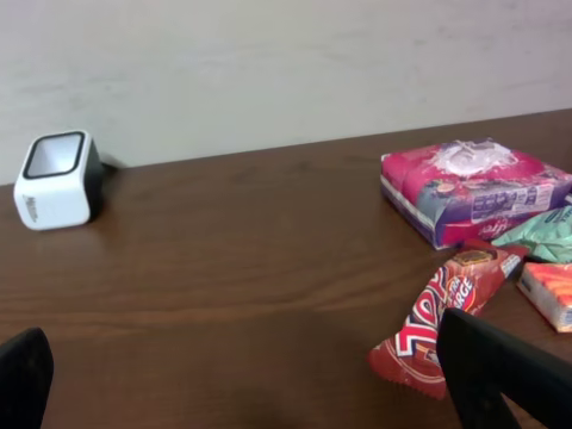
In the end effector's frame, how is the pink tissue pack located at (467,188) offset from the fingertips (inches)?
8.1 in right, then 2.0 in down, then 9.8 in forward
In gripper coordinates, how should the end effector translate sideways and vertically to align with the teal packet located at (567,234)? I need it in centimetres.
25.9 cm right, then 6.7 cm down
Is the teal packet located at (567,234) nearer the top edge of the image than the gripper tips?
yes
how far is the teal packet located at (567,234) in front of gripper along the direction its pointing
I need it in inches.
7.6 in
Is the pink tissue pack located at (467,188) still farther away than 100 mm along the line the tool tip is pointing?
yes
